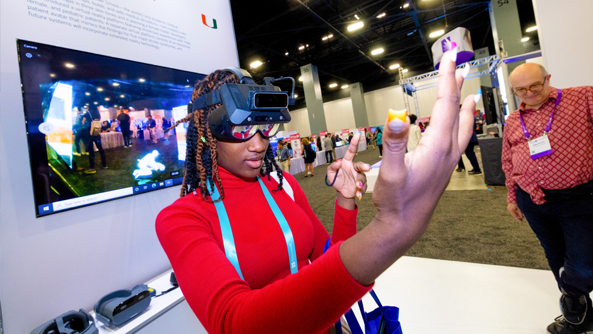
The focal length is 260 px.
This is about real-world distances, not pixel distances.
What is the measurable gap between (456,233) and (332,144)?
11.6m

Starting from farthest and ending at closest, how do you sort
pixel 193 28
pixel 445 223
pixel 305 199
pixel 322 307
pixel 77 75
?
pixel 445 223, pixel 193 28, pixel 77 75, pixel 305 199, pixel 322 307

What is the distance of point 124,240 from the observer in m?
1.76

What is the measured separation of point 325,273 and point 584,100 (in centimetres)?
227

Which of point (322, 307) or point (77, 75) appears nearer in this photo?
point (322, 307)

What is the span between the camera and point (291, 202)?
112cm

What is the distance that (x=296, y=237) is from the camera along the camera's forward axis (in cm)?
97

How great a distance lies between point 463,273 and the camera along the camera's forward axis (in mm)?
2623

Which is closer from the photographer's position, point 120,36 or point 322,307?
point 322,307

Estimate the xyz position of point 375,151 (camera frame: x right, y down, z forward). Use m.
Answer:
(5.21, -1.00, 17.52)

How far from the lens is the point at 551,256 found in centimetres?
188

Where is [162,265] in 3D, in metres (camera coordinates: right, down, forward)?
(-1.03, 0.75, 2.02)

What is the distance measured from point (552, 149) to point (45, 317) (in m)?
3.20

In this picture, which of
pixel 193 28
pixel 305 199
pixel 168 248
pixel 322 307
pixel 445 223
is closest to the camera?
pixel 322 307

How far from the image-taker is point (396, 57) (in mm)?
18281

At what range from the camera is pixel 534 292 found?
2217 mm

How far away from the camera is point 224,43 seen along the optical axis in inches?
112

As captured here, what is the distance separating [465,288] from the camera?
241 centimetres

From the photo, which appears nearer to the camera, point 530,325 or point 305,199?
point 305,199

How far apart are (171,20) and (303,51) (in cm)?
1341

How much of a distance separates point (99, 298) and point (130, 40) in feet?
5.75

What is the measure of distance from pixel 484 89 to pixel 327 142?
313 inches

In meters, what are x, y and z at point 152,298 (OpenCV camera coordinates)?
(-0.92, 0.84, 1.70)
